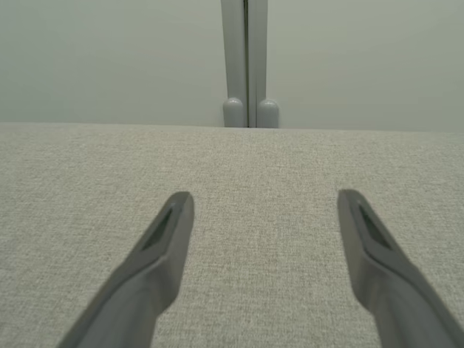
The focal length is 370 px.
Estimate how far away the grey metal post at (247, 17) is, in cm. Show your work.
True size ≈ 7.6 cm
Edge pixels: (222, 19), (268, 17)
Size in pixels = sqrt((268 - 222)^2 + (19 - 17)^2) = 46 px
Distance = focal length * true size / size in pixels = 370 * 7.6 / 46 = 61.1 cm
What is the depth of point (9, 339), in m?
0.171
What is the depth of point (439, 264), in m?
0.208
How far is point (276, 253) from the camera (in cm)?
21.3
